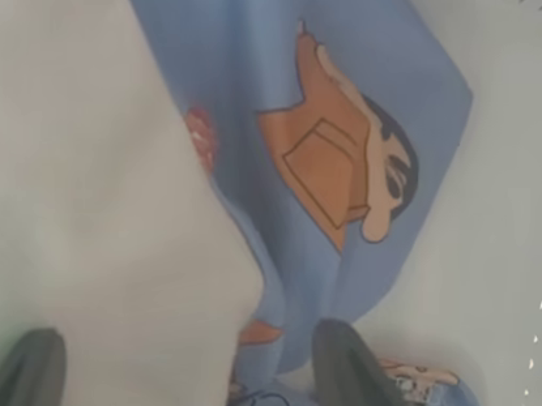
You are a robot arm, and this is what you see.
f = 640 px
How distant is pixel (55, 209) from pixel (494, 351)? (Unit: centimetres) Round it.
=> 15 centimetres
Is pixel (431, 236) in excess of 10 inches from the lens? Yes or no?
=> no
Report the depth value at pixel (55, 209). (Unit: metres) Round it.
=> 0.10 metres
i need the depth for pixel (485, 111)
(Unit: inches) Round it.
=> 8 inches
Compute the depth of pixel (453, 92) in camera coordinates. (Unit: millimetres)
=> 179 millimetres
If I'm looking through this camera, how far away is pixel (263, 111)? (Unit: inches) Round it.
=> 5 inches
